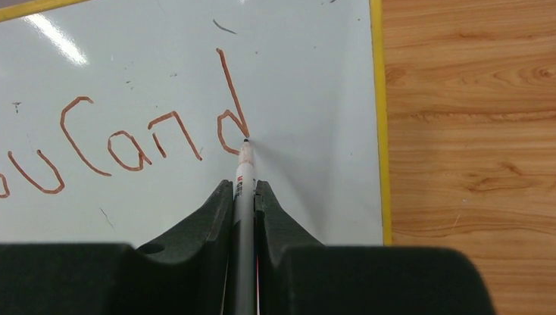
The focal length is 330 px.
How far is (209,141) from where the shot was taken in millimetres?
192

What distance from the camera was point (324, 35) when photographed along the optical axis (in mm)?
164

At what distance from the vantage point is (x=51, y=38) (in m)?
0.166

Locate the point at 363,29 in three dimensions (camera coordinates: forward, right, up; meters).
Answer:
(0.163, 0.043, 0.064)

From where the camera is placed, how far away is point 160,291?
47 millimetres

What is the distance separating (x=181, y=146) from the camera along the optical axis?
194 millimetres

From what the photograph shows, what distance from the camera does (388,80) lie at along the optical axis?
387mm

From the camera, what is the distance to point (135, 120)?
0.186 m

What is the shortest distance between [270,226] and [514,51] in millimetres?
416

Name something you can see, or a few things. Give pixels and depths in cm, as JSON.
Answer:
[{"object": "grey marker", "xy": [245, 186], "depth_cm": 13.5}]

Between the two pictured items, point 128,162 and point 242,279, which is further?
point 128,162

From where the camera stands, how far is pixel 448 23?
1.336 ft

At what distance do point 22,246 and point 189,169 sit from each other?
170 millimetres

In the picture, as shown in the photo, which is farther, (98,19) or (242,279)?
(98,19)

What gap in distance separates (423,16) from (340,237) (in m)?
0.336

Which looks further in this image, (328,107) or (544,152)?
(544,152)

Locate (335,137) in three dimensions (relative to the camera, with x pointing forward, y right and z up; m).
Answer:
(0.189, 0.033, 0.012)

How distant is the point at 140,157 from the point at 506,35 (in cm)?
42.3
